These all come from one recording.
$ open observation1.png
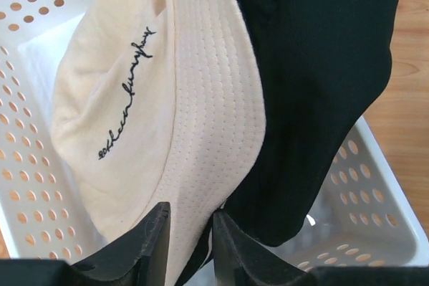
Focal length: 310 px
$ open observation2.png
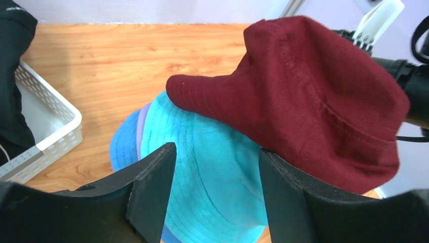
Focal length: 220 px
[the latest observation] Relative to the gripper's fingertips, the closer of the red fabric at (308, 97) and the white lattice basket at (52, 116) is the red fabric.
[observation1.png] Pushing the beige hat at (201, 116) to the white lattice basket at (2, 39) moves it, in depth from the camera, farther
